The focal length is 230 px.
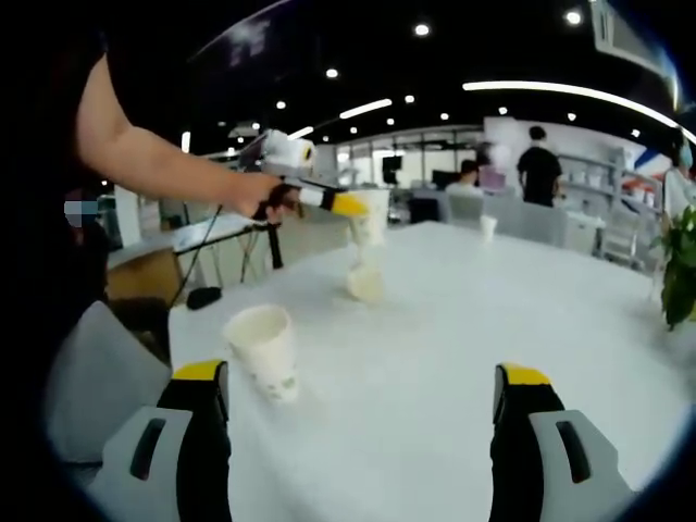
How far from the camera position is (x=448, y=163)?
4953mm

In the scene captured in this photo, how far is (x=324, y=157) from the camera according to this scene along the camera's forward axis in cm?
547.4

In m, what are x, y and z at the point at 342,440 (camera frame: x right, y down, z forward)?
(-0.017, 0.180, 0.183)

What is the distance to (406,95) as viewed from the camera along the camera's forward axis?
3544 mm

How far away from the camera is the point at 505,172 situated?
2.436m

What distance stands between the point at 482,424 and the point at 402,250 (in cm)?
60.2

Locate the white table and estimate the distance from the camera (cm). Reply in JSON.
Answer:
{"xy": [457, 326], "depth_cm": 35.1}

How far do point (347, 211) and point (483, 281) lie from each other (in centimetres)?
38.3

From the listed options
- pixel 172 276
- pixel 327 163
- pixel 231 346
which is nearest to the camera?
pixel 231 346

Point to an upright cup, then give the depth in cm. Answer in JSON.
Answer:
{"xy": [264, 350], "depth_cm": 18.1}

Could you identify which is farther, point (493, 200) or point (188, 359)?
point (493, 200)

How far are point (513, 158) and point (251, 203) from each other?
3.299 metres

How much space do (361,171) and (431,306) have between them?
5.898m

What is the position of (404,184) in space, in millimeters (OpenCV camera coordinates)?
(1195, -2116, 5768)

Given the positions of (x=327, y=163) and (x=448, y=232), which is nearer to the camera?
(x=448, y=232)

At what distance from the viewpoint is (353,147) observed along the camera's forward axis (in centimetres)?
565.3

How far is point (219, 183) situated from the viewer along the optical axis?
0.308m

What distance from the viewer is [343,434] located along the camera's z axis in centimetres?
19.1

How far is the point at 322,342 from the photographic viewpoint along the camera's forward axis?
0.342 m
